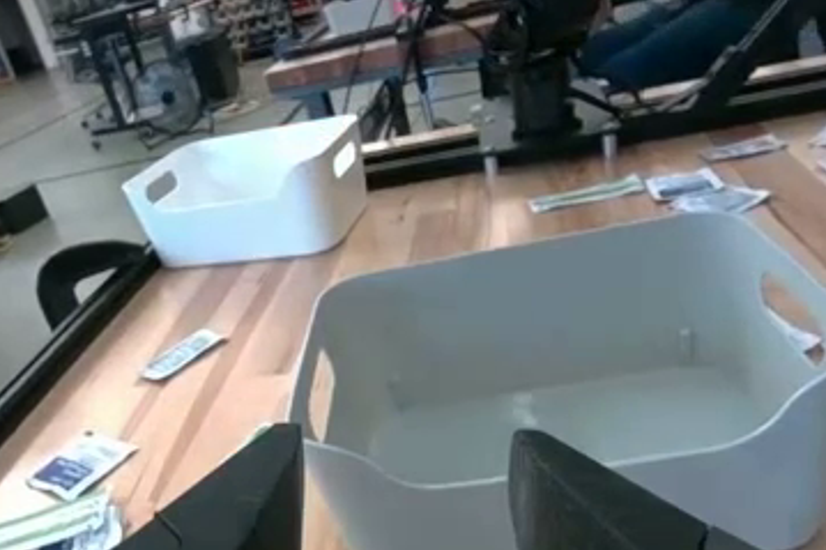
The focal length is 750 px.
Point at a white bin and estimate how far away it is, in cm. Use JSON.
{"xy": [279, 194], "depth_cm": 61.2}
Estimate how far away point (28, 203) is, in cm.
359.1
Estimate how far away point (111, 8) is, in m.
3.646
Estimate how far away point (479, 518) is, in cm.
26.2
